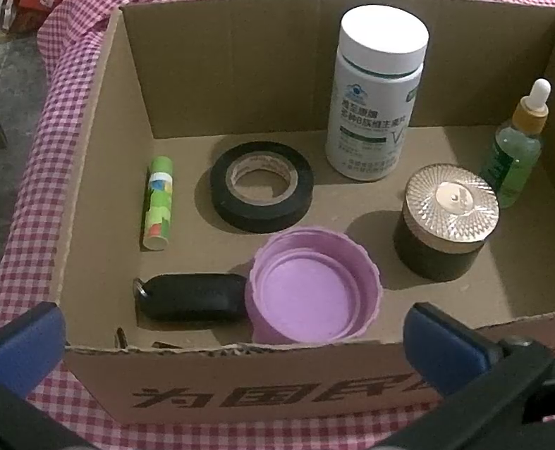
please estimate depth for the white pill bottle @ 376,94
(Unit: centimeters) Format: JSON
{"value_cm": 30.7}
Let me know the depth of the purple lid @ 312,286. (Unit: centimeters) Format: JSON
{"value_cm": 31.5}
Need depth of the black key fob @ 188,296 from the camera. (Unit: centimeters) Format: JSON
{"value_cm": 29.8}
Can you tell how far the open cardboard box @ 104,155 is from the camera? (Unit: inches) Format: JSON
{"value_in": 9.9}
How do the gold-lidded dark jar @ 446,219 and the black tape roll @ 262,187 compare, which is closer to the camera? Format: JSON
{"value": "gold-lidded dark jar"}
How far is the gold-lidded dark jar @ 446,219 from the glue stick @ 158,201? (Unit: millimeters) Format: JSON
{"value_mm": 180}
